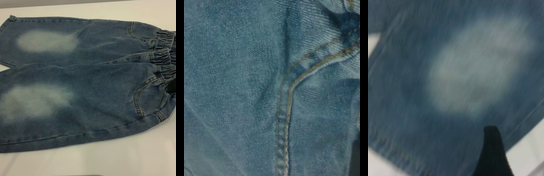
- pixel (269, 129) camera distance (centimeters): 18.2
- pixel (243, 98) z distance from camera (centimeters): 19.1
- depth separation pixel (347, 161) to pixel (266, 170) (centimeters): 4.5
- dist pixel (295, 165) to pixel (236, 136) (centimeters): 4.7
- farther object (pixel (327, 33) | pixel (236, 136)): pixel (236, 136)
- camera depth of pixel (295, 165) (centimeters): 17.5
